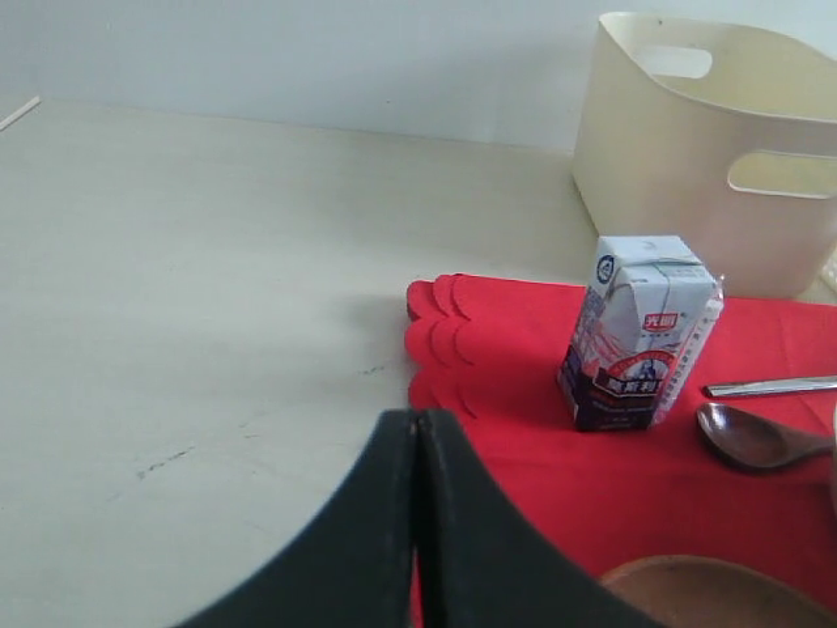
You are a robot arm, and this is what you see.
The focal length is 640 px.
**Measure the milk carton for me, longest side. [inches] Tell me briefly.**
Measured along its longest side, the milk carton is about 4.2 in.

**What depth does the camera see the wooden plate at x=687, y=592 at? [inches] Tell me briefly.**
From the lens, the wooden plate at x=687, y=592 is about 10.9 in away.

